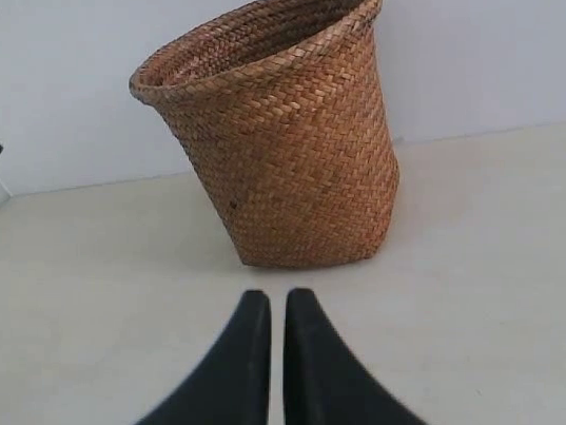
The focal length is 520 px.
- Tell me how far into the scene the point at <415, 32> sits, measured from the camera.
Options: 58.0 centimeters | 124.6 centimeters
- 58.0 centimeters
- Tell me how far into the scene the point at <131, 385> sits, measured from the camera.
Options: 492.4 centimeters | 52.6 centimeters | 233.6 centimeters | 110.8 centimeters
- 52.6 centimeters
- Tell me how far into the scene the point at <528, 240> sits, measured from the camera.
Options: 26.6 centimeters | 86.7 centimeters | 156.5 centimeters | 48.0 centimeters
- 48.0 centimeters
